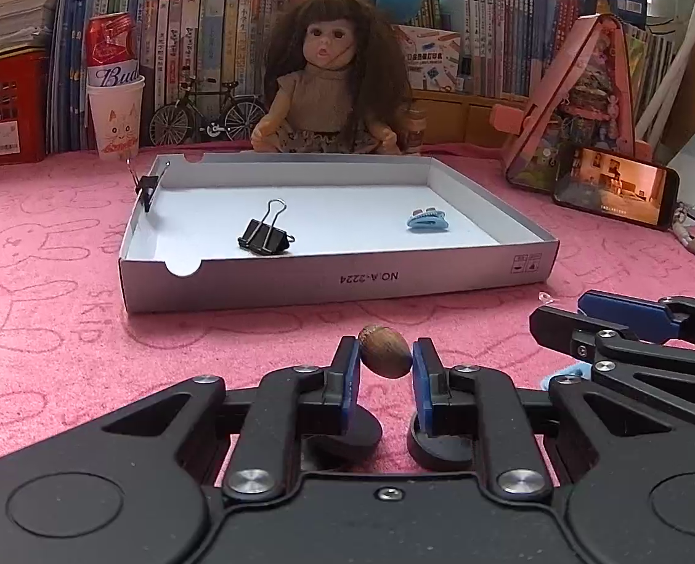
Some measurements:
Is it the case that the spot at pixel (x=527, y=111) lies farther from the camera than the spot at pixel (x=581, y=280)? Write 1 for yes and 0 for no.
=> 1
What's the difference between how far the spot at pixel (x=692, y=159) is and how far the spot at pixel (x=121, y=308) is from the camera? Tell me briefly.
=> That's about 0.336 meters.
Next, the distance between the spot at pixel (x=527, y=111) and the spot at pixel (x=41, y=425). Tell me briefly.
=> 0.634 meters or so.
What distance separates the spot at pixel (x=121, y=308) from the spot at pixel (x=581, y=280)? Tell me briefly.
=> roughly 0.342 meters
Which one is deeper in the image, the spot at pixel (x=41, y=425) or the spot at pixel (x=109, y=128)? Tell me briefly.
=> Looks like the spot at pixel (x=109, y=128).
Find the distance between the spot at pixel (x=692, y=159) and the spot at pixel (x=109, y=128). Tell me briefly.
=> I get 0.879 meters.
Quick one: depth of the spot at pixel (x=665, y=236)? Tell me briefly.
=> About 0.460 meters.
